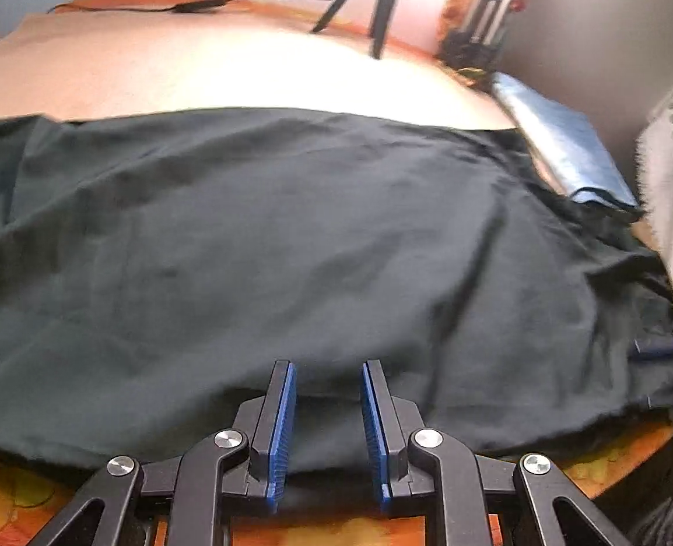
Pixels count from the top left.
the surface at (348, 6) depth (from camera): 17 in
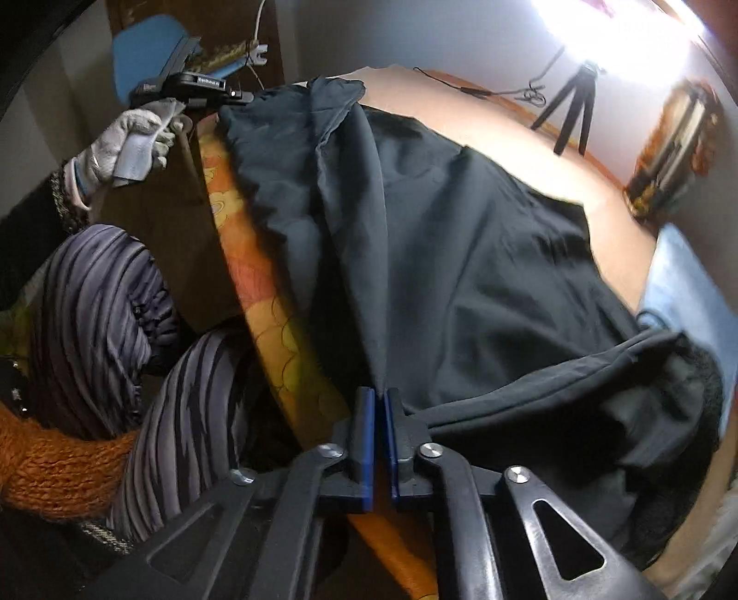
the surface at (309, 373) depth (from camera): 7 in
